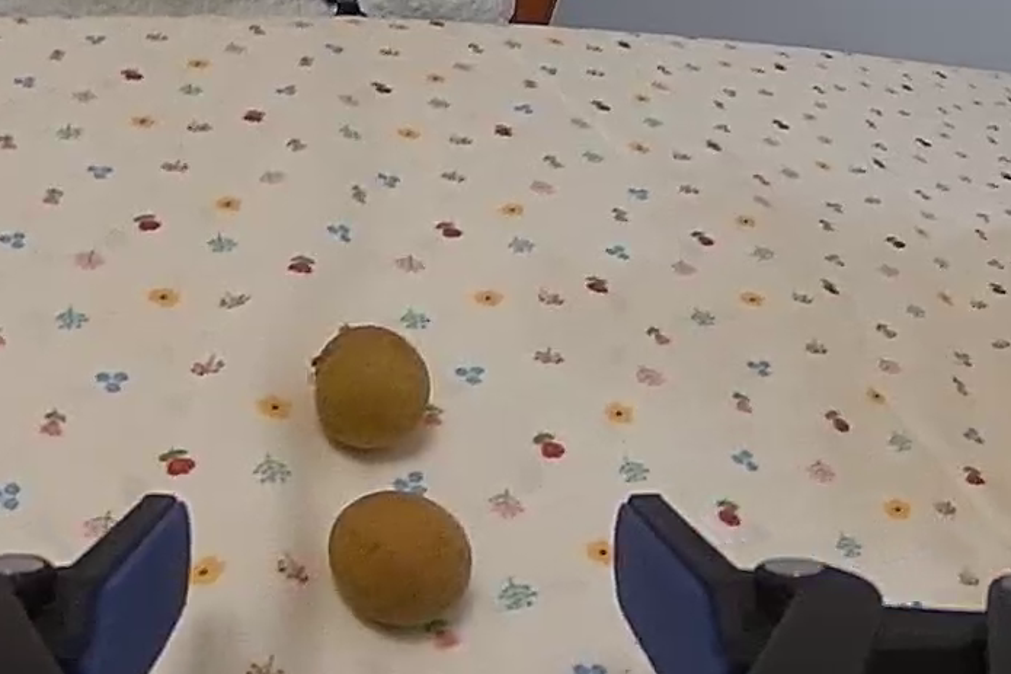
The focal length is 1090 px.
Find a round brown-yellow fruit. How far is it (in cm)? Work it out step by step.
Location: (402, 558)
Opposite edges: (329, 559), (470, 559)
Apparent size = 470 - 329 = 141 px
True size ≈ 2.7 cm
Distance = focal length × true size / apparent size = 1090 × 2.7 / 141 = 20.9 cm
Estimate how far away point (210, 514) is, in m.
0.21
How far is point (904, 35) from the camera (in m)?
1.32
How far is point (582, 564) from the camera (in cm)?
22.6
